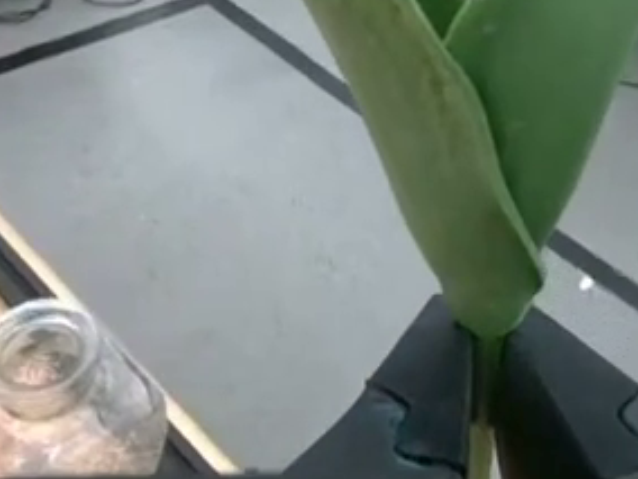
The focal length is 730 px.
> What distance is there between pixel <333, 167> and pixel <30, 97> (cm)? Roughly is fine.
78 cm.
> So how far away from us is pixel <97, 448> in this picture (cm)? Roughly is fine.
31 cm.
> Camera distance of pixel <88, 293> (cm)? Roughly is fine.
152 cm.
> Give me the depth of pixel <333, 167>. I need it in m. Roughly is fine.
1.82 m.
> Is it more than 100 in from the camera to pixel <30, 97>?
No.
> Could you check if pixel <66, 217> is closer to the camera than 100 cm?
No.
